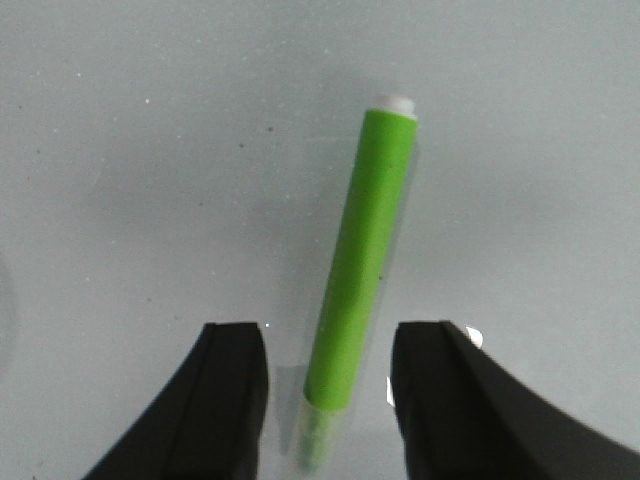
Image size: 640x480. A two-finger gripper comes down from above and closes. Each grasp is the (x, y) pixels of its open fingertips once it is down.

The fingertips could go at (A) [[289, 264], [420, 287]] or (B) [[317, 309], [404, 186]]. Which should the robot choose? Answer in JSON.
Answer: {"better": "A", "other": "too_narrow"}

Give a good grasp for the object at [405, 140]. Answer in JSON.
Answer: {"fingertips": [[298, 250], [415, 277]]}

